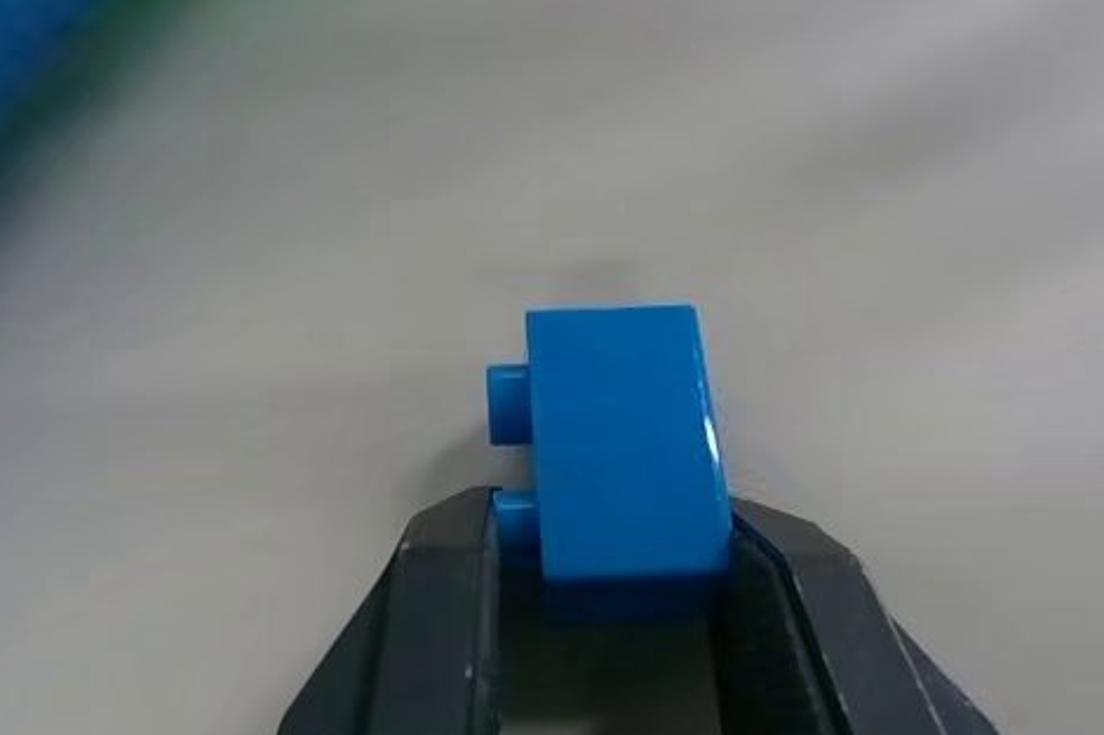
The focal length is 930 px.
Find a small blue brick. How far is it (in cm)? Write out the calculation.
Pixel: (625, 510)
Edges: (599, 311), (621, 616)
Span in pixels = √((621 - 599)² + (616 - 311)²) = 306 px
Actual span ≈ 3.0 cm
Distance = focal length × actual span / span in pixels = 930 × 3.0 / 306 = 9.1 cm
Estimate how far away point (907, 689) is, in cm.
6.4
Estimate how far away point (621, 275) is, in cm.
12.9
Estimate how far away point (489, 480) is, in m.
0.113
